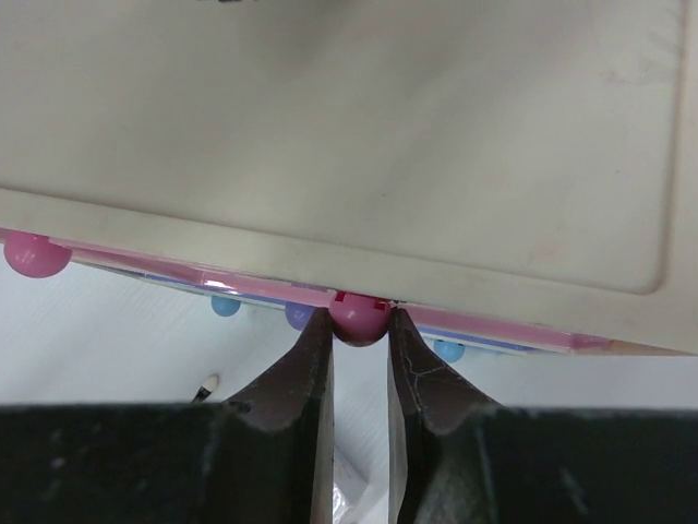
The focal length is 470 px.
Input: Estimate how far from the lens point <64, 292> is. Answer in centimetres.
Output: 38.4 centimetres
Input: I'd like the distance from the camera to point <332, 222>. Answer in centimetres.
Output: 10.8 centimetres
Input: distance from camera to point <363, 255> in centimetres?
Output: 10.5 centimetres
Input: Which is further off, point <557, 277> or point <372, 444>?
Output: point <372, 444>
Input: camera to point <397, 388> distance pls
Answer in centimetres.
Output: 8.8 centimetres
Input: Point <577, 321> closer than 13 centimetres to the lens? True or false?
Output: true
